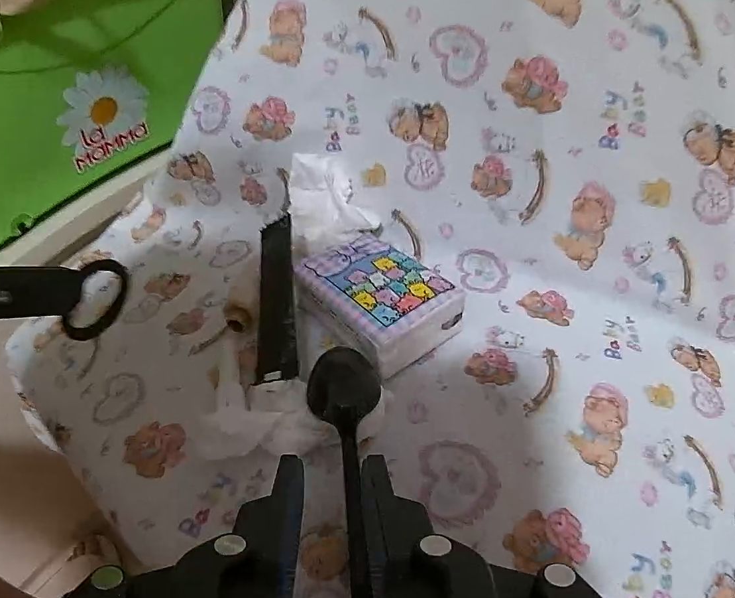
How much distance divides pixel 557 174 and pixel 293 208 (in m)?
0.165

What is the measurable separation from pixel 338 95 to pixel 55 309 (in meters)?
0.201

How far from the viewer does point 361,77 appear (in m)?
0.225

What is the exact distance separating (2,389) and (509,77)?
53.9 cm

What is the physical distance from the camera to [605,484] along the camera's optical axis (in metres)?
0.131

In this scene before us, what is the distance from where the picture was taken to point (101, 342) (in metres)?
0.215

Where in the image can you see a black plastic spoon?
(343, 383)

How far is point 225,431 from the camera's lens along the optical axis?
0.534 feet

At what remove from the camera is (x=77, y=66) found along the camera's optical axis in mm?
305

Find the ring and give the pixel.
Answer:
[85,333]

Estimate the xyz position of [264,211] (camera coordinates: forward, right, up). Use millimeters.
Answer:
(293, -75, 67)

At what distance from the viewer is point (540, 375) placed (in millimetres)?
177

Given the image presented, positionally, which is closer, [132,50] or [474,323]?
[474,323]

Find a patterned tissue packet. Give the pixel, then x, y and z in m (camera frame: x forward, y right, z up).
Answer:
[386, 306], at (0.176, 0.008, -0.003)

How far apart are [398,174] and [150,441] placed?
0.665 ft

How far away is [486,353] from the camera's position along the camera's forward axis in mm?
190

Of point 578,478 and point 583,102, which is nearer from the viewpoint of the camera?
point 578,478

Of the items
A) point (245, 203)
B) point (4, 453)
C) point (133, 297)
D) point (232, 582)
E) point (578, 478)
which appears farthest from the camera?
point (4, 453)

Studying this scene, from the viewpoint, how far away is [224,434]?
0.530 ft

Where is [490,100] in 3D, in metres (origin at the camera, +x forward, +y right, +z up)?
(0.193, 0.067, 0.108)
